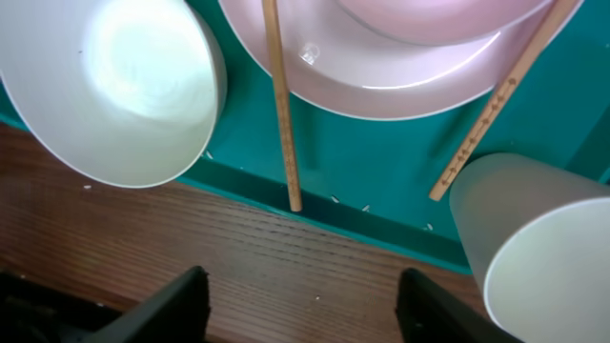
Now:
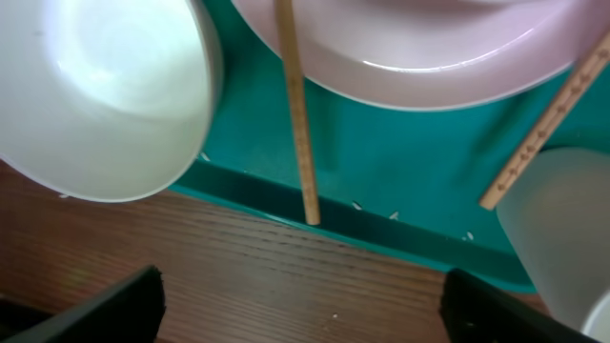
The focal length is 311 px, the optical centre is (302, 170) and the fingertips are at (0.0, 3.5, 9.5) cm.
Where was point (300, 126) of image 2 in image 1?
[286, 130]
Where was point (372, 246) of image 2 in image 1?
[346, 232]
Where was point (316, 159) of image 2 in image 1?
[300, 158]
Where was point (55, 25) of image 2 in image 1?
[92, 45]
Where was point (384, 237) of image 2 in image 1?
[357, 226]
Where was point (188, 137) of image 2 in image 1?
[196, 138]
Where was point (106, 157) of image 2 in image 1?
[128, 153]
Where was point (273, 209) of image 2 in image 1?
[265, 200]
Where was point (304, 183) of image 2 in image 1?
[288, 176]
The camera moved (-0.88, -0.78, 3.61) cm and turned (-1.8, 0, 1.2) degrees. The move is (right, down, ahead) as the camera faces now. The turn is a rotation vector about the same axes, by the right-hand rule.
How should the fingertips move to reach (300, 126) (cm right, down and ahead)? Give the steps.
In image 1: (286, 130)
Lens distortion: small
With the camera's turn undone = (286, 130) rotated by (1.8, 0, -1.2) degrees = (285, 120)
Shift in x = 285 - 300 = -15 px
Pixels from centre = 285 - 302 = -17 px
Depth = (focal length × move right - pixels from centre × move ahead) / shift = (311 × (-0.88) - (-17) × 3.61) / (-15) = (-273.68 - (-61.37)) / (-15) = -212.31 / (-15) = 14.2 cm
Right of the camera = (x - centre x) × depth / focal length = (300 - 302) × 14.2 / 311 = -0.1 cm
Down from the camera = (y - centre y) × depth / focal length = (126 - 170) × 14.2 / 311 = -2.0 cm
From the fingertips = (right, down, depth) - fingertips = (-0.1, -2.0, 14.2) - (0.0, 3.5, 9.5) = (-0.1, -5.5, 4.7) cm
Is that point where the fingertips would close? no
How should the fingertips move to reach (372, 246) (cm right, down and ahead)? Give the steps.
In image 1: (346, 232)
Lens distortion: small
With the camera's turn undone = (346, 232) rotated by (1.8, 0, -1.2) degrees = (347, 221)
Shift in x = 347 - 372 = -25 px
Pixels from centre = 347 - 302 = 45 px
Depth = (focal length × move right - pixels from centre × move ahead) / shift = (311 × (-0.88) - 45 × 3.61) / (-25) = (-273.68 - 162.45) / (-25) = -436.13 / (-25) = 17.4 cm
Right of the camera = (x - centre x) × depth / focal length = (372 - 302) × 17.4 / 311 = 3.9 cm
Down from the camera = (y - centre y) × depth / focal length = (246 - 170) × 17.4 / 311 = 4.3 cm
From the fingertips = (right, down, depth) - fingertips = (3.9, 4.3, 17.4) - (0.0, 3.5, 9.5) = (3.9, 0.8, 7.9) cm
Is that point where the fingertips would close? no
